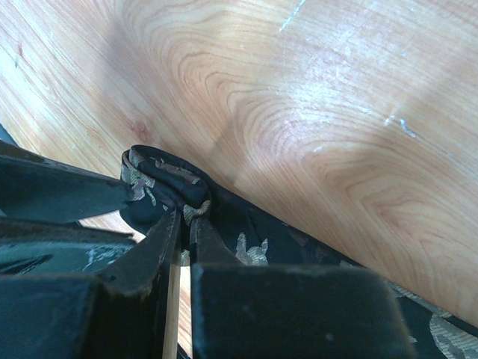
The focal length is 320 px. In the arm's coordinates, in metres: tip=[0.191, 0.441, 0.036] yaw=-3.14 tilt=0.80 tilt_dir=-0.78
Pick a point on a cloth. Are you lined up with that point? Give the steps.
Cloth: pixel (169, 183)
Where the gripper would land if it went straight down: (213, 201)
Error right in the picture: about -0.009 m
Error up in the picture: about 0.015 m
Picture right, in the arm's axes = (cos(yaw), sin(yaw)) = (cos(-3.14), sin(-3.14)) = (-1.000, -0.002)
Picture up, in the arm's axes = (-sin(yaw), cos(yaw)) = (0.002, -1.000)
Move = error right * picture right + error up * picture up = -0.009 * (-1.000, -0.002) + 0.015 * (0.002, -1.000) = (0.009, -0.015) m
Target = tip + move = (0.191, 0.441) + (0.009, -0.015) = (0.200, 0.426) m
Distance to move = sqrt(0.009^2 + (-0.015)^2) = 0.017 m
Lined up (within 0.02 m)? 0.017 < 0.02, so yes
